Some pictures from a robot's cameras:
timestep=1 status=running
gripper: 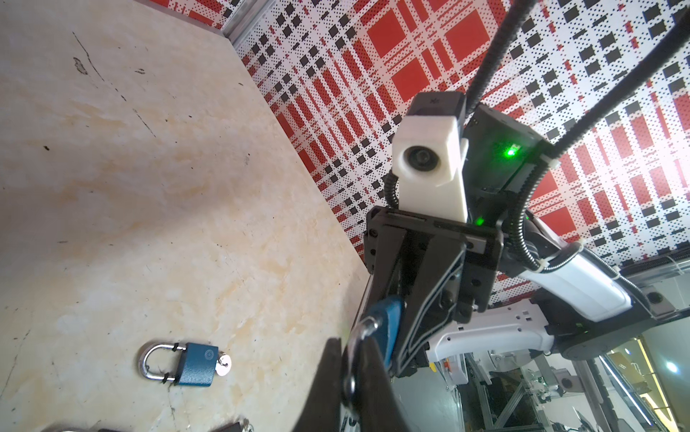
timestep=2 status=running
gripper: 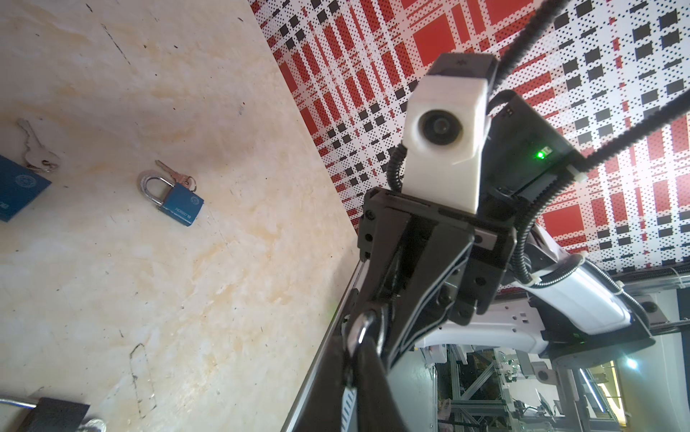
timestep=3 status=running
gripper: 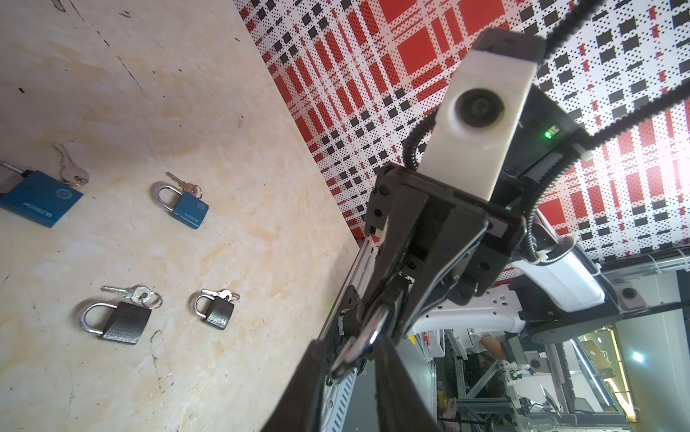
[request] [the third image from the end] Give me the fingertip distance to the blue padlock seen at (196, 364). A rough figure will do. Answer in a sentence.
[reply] The blue padlock seen at (196, 364) sits 25 centimeters from the gripper's fingertips.
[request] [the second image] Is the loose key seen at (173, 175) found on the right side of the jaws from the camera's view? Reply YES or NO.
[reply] NO
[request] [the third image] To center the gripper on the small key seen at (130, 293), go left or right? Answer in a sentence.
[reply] The side of the gripper that the small key seen at (130, 293) is on is the left.
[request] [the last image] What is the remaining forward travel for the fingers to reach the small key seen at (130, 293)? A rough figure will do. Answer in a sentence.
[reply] The gripper's remaining advance to be level with the small key seen at (130, 293) is 13 centimeters.
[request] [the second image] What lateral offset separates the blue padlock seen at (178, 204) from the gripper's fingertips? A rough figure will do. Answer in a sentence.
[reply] I need to move sideways to line up with the blue padlock seen at (178, 204), and the move is 19 centimeters left.
